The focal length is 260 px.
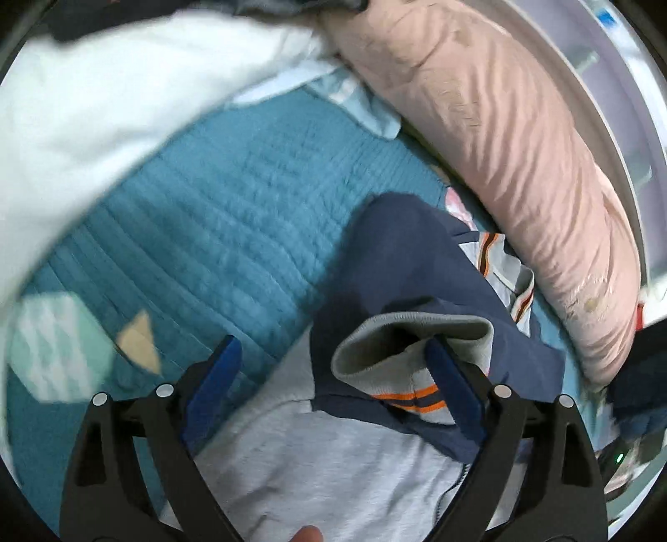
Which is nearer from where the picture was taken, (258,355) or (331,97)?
(258,355)

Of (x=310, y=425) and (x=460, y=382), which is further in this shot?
(x=310, y=425)

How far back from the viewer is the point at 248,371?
0.435 feet

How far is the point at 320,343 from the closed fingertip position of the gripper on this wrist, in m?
0.028

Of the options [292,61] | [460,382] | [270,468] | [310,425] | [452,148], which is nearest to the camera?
[460,382]

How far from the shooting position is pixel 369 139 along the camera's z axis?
0.269 meters

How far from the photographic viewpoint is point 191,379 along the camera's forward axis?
0.238 feet

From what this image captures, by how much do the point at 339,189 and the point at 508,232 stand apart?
257 mm

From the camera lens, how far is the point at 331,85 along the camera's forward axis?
0.263m

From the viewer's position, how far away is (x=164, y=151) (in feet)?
0.505

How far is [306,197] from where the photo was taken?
19.8cm

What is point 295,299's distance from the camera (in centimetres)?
16.3

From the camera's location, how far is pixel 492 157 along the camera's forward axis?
234mm

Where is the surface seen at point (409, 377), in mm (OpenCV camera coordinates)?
(38, 54, 116)

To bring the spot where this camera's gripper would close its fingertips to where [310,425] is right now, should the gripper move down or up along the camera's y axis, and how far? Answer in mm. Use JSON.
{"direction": "down", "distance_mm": 58}

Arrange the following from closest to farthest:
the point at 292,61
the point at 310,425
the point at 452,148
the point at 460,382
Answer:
the point at 460,382 < the point at 310,425 < the point at 292,61 < the point at 452,148

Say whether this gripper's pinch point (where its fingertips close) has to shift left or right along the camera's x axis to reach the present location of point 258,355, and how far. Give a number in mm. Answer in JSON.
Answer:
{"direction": "left", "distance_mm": 44}

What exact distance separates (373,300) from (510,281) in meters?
0.258

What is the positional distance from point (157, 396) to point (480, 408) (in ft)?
0.341

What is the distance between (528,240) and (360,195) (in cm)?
25.4

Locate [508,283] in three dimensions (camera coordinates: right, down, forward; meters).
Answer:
(0.244, 0.020, 0.300)

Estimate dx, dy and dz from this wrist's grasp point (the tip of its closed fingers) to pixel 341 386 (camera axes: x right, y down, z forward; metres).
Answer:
(0.004, 0.036, 0.014)

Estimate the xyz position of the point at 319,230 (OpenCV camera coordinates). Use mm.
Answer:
(-12, -29, 192)

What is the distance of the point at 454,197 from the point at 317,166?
19.8 centimetres

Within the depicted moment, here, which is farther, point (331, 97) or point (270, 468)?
point (331, 97)

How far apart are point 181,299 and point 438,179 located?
31.6 cm

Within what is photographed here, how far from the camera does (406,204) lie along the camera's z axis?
212 millimetres
